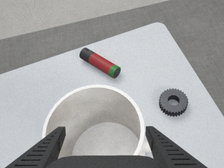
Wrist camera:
the mug at (98, 123) depth estimate:
298 millimeters
greater camera distance (point (215, 154), the battery at (100, 62)):
the battery at (100, 62)
the gear at (175, 96) camera depth:
301 millimeters
point (92, 2) vs point (93, 39) closest:
point (93, 39)
deeper of point (17, 95) and point (159, 5):
point (159, 5)
camera-to-point (44, 77) distance:
354 millimeters
line length the gear at (175, 96) to point (92, 2):
1375 millimeters
viewer distance to point (47, 80):
350 millimeters
